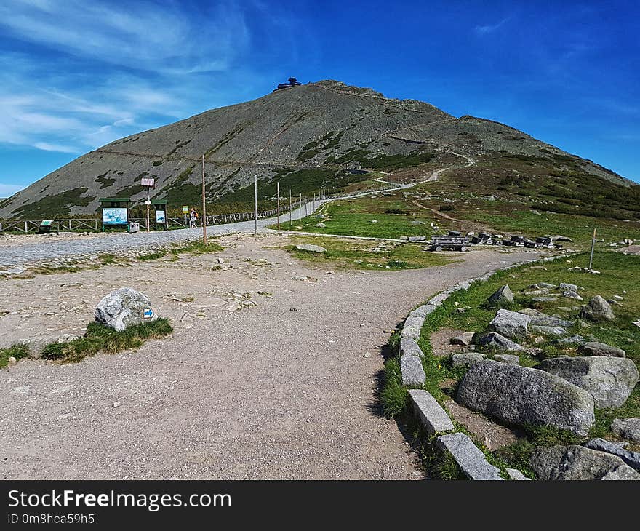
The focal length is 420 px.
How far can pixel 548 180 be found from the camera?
7575 centimetres

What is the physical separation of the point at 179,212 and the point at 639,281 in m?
60.0

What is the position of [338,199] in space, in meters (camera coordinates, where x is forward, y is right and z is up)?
(65.12, 2.87, 10.18)

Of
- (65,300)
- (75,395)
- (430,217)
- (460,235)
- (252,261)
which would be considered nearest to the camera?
(75,395)

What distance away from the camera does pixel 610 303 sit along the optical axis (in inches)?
426

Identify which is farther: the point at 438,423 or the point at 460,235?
the point at 460,235

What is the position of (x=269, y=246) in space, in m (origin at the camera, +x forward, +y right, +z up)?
(25.95, -3.12, 1.19)

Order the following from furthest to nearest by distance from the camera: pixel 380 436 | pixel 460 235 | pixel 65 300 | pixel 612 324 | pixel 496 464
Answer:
pixel 460 235, pixel 65 300, pixel 612 324, pixel 380 436, pixel 496 464

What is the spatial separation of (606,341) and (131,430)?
7989mm

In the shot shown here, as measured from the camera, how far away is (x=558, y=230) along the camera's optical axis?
3794cm

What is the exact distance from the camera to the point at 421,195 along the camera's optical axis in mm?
61062

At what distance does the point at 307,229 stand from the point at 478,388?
32012mm

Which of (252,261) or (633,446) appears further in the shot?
(252,261)

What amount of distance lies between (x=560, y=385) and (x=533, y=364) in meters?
1.87

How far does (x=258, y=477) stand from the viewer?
4199 millimetres

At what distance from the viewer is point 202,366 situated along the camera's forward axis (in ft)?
23.5

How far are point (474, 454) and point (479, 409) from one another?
48.2 inches

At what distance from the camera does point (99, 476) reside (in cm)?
416

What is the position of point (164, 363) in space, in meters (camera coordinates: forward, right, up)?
(7.22, -2.67, -1.68)

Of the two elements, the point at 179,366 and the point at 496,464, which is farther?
the point at 179,366

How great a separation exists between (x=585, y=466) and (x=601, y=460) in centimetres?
15

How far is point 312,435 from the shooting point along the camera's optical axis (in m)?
5.03

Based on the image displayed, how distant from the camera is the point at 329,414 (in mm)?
5555
